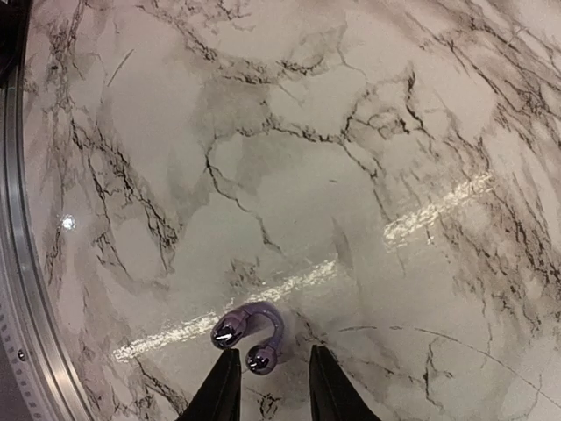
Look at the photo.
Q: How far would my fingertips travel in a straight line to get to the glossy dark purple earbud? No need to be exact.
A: 1 inch
